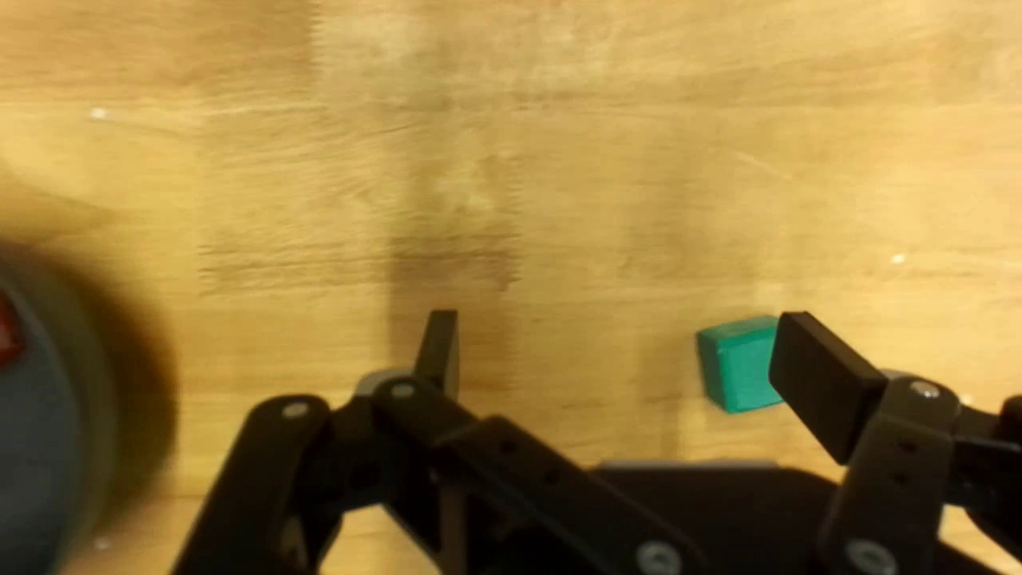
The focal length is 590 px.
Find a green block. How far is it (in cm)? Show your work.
Pixel: (736, 344)
Endpoints: (735, 322), (751, 409)
Apparent size = sqrt((751 - 735)**2 + (409 - 322)**2) = 88 px
Physical size ~ 3.7 cm
Distance from the camera = focal length * physical size / apparent size = 590 * 3.7 / 88 = 24.8 cm
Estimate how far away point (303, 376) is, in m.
0.256
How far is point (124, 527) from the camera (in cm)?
26.0
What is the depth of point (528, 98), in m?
0.251
